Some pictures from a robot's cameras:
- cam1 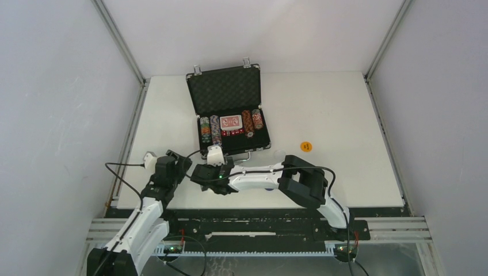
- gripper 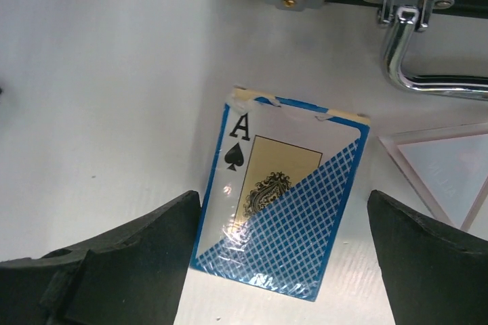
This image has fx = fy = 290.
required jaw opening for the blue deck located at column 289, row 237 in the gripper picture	2.8 inches.
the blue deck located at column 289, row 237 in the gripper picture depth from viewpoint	6.0 inches.
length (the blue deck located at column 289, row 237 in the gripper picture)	4.0 inches.
